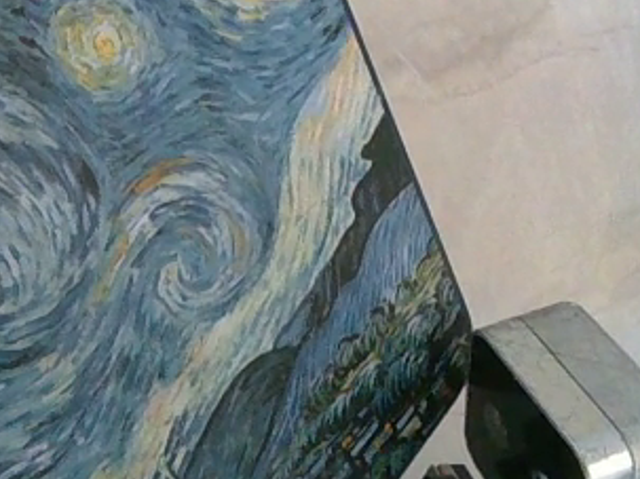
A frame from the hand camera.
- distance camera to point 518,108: 33.0 centimeters
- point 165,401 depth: 12.5 centimeters
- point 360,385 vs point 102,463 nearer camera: Point 102,463
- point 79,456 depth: 11.5 centimeters
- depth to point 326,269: 14.8 centimeters
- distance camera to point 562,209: 36.0 centimeters
